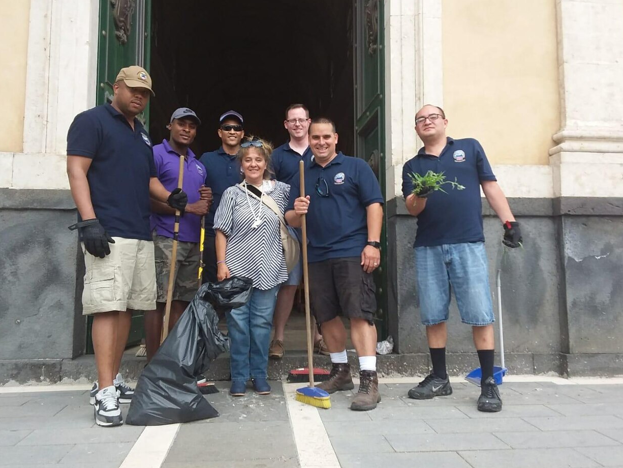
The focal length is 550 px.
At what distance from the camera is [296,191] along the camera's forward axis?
4.10m

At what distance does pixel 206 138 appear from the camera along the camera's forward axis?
17431 millimetres

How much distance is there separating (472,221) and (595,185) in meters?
1.88

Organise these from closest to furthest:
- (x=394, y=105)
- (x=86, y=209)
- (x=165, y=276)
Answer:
1. (x=86, y=209)
2. (x=165, y=276)
3. (x=394, y=105)

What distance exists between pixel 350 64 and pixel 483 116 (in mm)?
4623

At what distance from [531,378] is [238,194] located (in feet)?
9.54

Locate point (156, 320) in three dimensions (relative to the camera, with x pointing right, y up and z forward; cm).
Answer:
(-115, -65, 411)

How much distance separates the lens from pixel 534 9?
17.3 ft

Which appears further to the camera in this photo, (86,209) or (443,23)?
(443,23)

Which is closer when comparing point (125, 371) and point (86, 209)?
point (86, 209)

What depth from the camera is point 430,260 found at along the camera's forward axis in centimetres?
389

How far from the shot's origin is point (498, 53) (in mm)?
5188

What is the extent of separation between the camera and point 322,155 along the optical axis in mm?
3938

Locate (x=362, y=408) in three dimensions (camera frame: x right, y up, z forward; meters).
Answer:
(0.33, -1.11, 3.49)

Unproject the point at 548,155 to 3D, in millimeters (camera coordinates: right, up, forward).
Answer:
(2232, 738, 5141)

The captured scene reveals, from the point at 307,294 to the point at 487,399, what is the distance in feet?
4.55

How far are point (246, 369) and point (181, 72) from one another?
35.0 ft

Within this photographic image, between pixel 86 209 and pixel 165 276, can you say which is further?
pixel 165 276

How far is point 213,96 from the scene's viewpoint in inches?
656

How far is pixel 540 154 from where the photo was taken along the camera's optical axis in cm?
515

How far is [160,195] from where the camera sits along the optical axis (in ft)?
13.1

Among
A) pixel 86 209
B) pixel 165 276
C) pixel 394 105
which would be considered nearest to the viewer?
pixel 86 209

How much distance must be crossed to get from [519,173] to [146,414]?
3.75 metres
